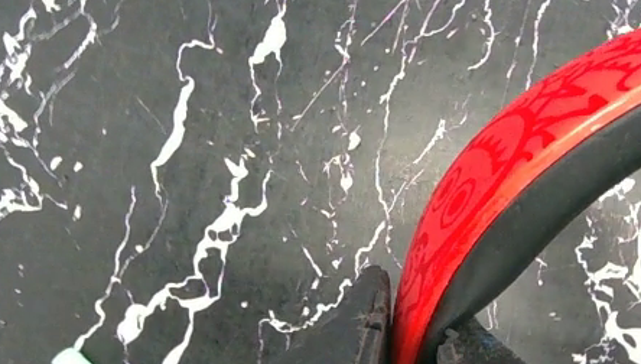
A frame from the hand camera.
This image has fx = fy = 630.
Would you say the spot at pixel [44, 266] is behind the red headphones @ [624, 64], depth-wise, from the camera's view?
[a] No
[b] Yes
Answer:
[b] Yes
